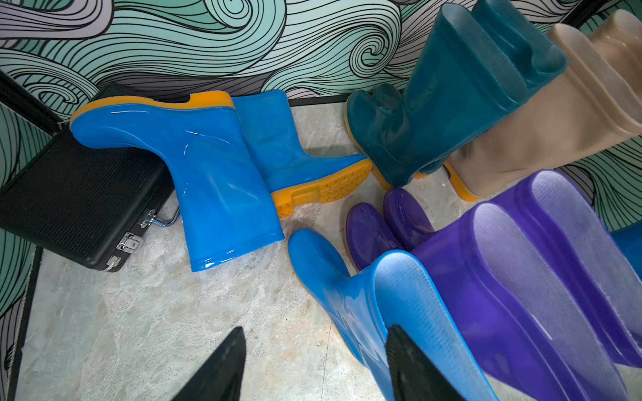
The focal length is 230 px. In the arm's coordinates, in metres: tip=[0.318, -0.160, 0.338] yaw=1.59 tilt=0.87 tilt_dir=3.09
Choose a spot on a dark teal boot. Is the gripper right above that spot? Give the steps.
Dark teal boot: pixel (466, 85)
Spot straight below the gripper: (300, 312)
Gap right in the image ~ 0.197 m
Gap up in the image ~ 0.248 m
Image right, in the arm's axes = (cos(yaw), sin(yaw)) = (cos(1.59), sin(1.59)) = (-0.019, 1.000)
Image up, in the arm's axes = (-sin(yaw), cos(yaw)) = (-1.000, -0.019)
Move = gap right * image right + gap up * image up = 0.197 * (-0.019, 1.000) + 0.248 * (-1.000, -0.019) = (-0.252, 0.192) m
Goal = tip + move = (0.318, -0.160) + (-0.252, 0.192) = (0.066, 0.032) m
Length of the move = sqrt((-0.252)**2 + 0.192**2) = 0.317 m
Lined up (within 0.02 m)? 0.317 >= 0.02, so no
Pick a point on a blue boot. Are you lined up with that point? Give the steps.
Blue boot: pixel (190, 132)
Spot straight below the gripper: (300, 312)
Gap right in the image ~ -0.195 m
Gap up in the image ~ 0.263 m
Image right, in the arm's axes = (cos(yaw), sin(yaw)) = (cos(1.59), sin(1.59)) = (-0.019, 1.000)
Image up, in the arm's axes = (-sin(yaw), cos(yaw)) = (-1.000, -0.019)
Move = gap right * image right + gap up * image up = -0.195 * (-0.019, 1.000) + 0.263 * (-1.000, -0.019) = (-0.259, -0.200) m
Goal = tip + move = (0.318, -0.160) + (-0.259, -0.200) = (0.059, -0.360) m
Length of the move = sqrt((-0.259)**2 + (-0.200)**2) = 0.327 m
Lined up (within 0.02 m)? 0.327 >= 0.02, so no
